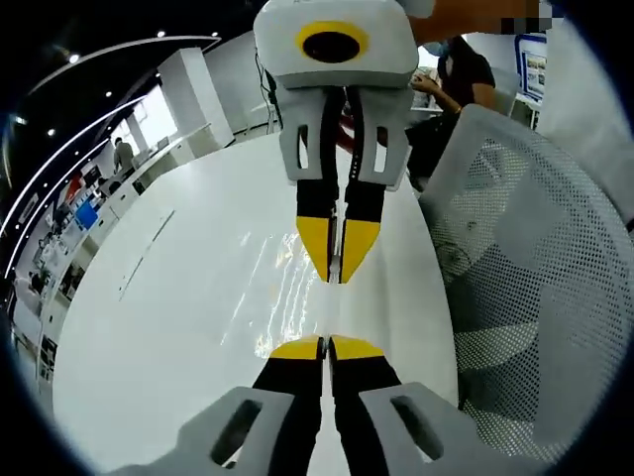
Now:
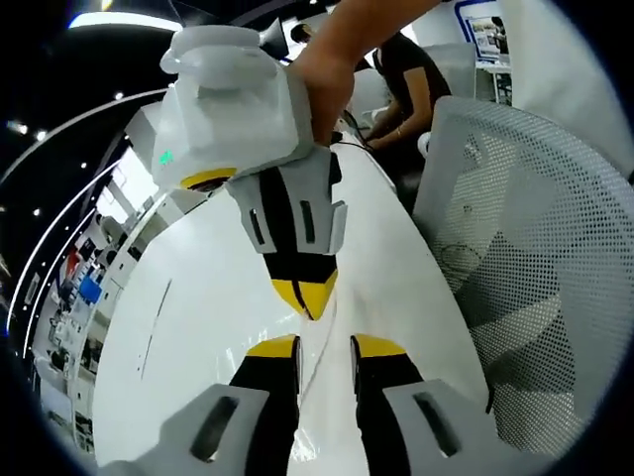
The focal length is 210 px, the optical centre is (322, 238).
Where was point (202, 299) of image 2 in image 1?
[201, 233]
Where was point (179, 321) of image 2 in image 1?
[172, 250]
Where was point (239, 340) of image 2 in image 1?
[229, 275]
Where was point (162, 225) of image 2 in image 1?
[173, 165]
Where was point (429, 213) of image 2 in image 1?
[434, 206]
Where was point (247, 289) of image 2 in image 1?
[249, 230]
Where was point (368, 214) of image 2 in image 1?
hidden
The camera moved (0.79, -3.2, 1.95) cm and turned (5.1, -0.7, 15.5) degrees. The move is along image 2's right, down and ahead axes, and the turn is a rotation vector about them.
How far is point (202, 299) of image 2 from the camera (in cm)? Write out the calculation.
Match in image 1: (201, 233)
Lens distortion: too large to triangulate
Depth by eye ≈ 34.5 cm
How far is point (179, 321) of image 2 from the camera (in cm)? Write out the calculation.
Match in image 1: (172, 250)
Lens distortion: too large to triangulate
Depth by eye ≈ 32.9 cm
